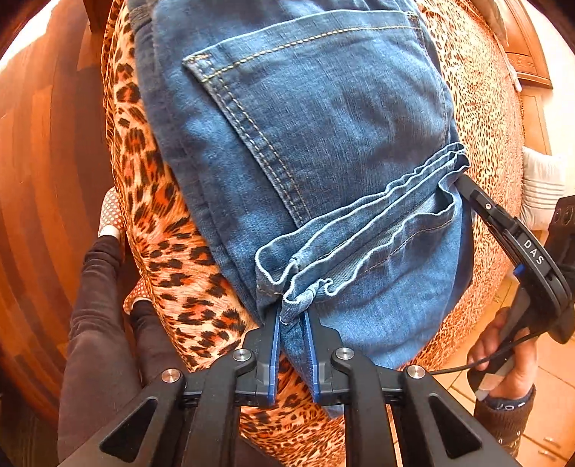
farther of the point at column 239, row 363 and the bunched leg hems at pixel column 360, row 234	The bunched leg hems at pixel column 360, row 234.
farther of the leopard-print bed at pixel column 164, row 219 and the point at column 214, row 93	The leopard-print bed at pixel column 164, row 219.
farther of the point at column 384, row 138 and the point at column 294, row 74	The point at column 384, row 138.
